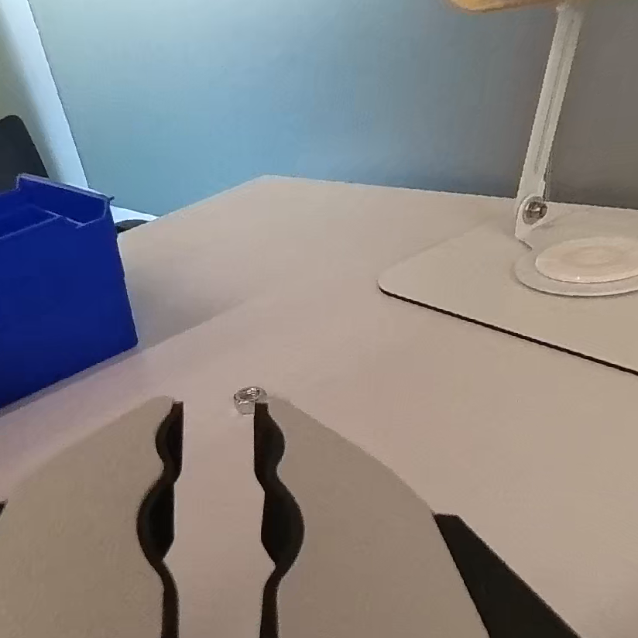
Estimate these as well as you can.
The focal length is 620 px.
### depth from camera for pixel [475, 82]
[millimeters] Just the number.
596

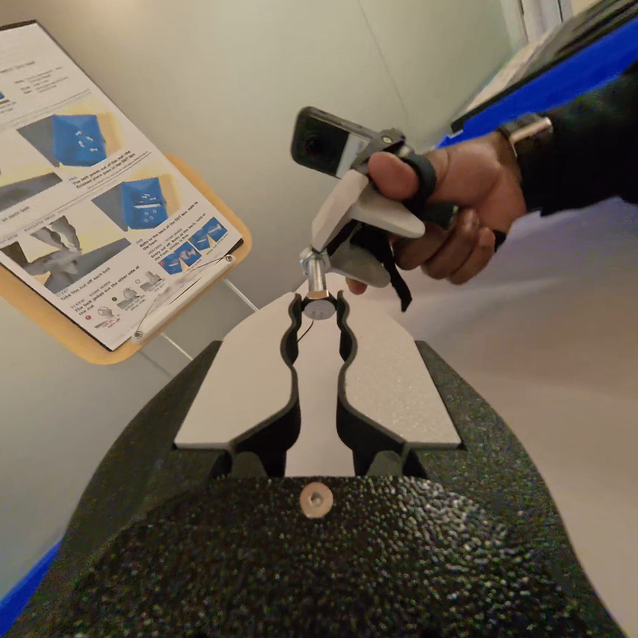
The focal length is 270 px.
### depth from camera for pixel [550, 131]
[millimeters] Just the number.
190

